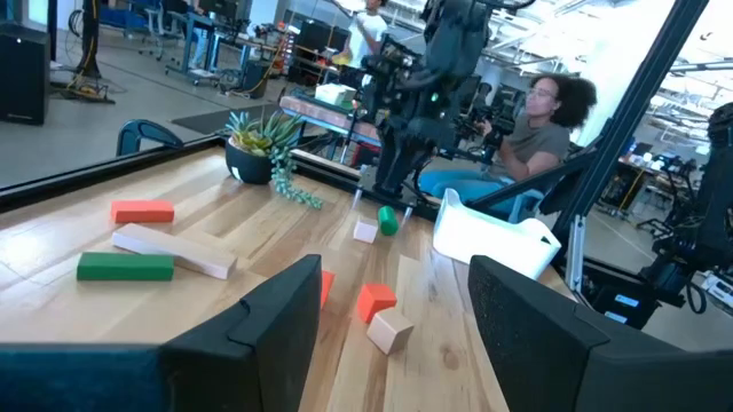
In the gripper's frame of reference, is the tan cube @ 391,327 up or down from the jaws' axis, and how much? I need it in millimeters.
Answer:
In the gripper's own frame, the vertical correction needed to align with the tan cube @ 391,327 is 172 mm down.
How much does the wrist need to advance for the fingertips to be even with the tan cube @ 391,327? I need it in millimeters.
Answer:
Around 198 mm to go.
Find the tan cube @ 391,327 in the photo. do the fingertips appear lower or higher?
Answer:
In the photo, the fingertips appear higher than the tan cube @ 391,327.
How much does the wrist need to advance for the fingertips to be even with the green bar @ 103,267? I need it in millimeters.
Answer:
Around 192 mm to go.
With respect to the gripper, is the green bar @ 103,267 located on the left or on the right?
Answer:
Left, no doubt.
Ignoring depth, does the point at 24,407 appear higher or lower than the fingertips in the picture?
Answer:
In the picture, the point at 24,407 appears lower than the fingertips.
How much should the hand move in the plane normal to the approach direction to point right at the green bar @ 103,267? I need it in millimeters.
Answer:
The gripper should go 247 mm to the left and 104 mm down.
